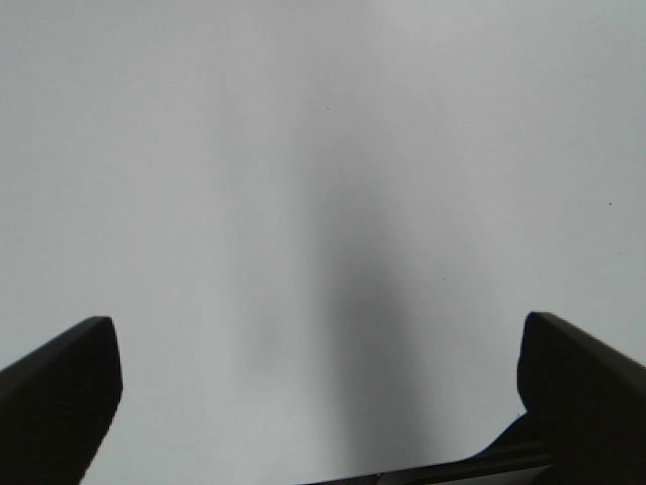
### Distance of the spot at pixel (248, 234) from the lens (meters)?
0.341 meters

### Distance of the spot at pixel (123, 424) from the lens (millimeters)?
315 millimeters

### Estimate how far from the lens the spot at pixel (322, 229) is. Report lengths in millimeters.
342 millimeters

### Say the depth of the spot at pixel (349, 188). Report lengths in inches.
13.7 inches

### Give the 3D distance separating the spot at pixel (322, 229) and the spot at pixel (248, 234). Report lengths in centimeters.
5.1 centimeters

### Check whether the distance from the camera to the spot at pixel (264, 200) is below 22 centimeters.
nope

